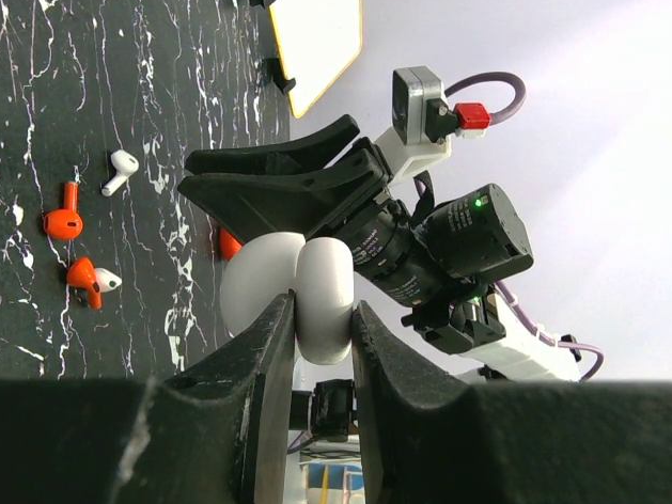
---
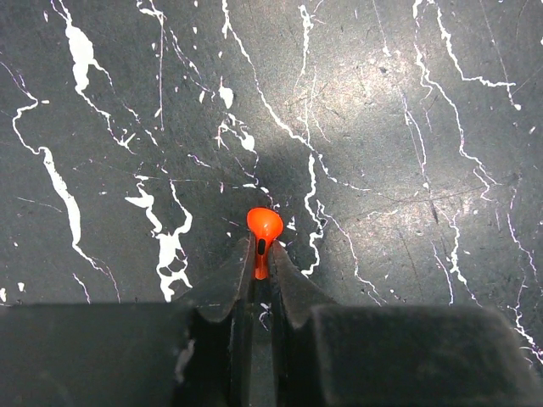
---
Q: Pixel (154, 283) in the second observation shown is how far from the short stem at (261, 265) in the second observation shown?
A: Roughly 57 millimetres in a straight line.
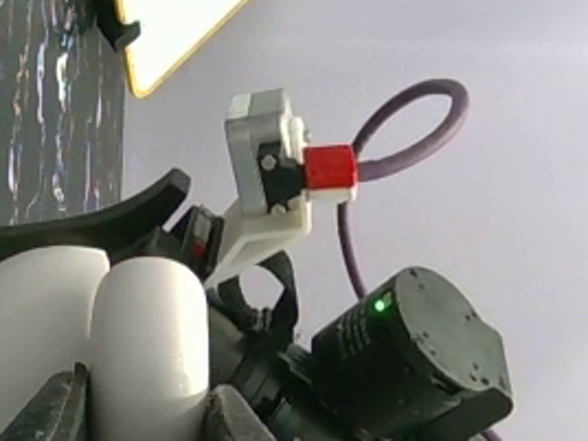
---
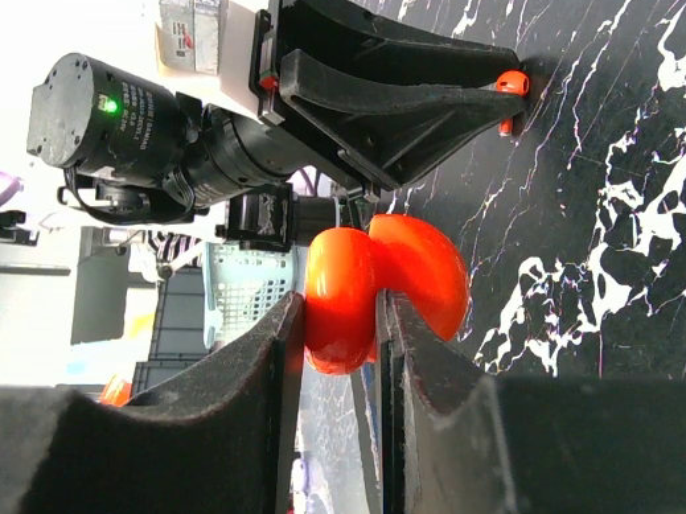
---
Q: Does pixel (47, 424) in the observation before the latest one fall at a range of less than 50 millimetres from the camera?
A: Nope.
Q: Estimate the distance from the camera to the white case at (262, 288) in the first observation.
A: 152 millimetres, roughly.
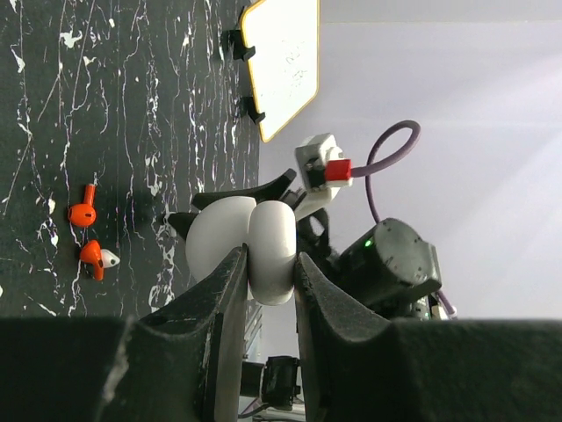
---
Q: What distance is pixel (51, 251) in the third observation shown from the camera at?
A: About 158 millimetres from the camera.
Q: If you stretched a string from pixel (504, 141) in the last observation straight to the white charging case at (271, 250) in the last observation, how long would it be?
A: I get 873 millimetres.
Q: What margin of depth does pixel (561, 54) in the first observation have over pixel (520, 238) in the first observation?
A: About 479 millimetres further away.
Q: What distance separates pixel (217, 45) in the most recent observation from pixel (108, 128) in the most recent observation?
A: ~313 millimetres
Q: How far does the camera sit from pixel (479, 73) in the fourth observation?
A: About 265 millimetres from the camera.
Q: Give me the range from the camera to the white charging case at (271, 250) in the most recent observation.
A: 136 millimetres.
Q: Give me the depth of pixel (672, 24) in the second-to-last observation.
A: About 170 millimetres.
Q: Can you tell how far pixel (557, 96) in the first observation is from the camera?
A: Around 793 millimetres.
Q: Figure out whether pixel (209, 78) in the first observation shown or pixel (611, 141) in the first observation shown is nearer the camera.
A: Pixel (209, 78) in the first observation shown, I think.
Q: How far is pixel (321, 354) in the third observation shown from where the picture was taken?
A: 364 millimetres from the camera.
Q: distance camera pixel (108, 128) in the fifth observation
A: I'd estimate 268 millimetres.
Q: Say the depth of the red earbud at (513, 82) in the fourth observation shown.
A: Looks like 257 millimetres.
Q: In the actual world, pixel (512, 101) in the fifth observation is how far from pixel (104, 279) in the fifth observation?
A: 916 millimetres or so.
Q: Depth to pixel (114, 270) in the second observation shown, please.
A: The depth is 163 millimetres.
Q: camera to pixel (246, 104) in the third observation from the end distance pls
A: It's 350 millimetres away.
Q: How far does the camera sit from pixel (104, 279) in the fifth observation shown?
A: It's 270 millimetres away.
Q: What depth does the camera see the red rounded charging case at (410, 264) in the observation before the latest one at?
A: Roughly 147 millimetres from the viewpoint.
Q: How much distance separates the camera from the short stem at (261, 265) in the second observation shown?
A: Depth: 145 millimetres.
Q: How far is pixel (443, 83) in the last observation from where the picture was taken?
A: Pixel (443, 83) in the last observation sits about 817 millimetres away.
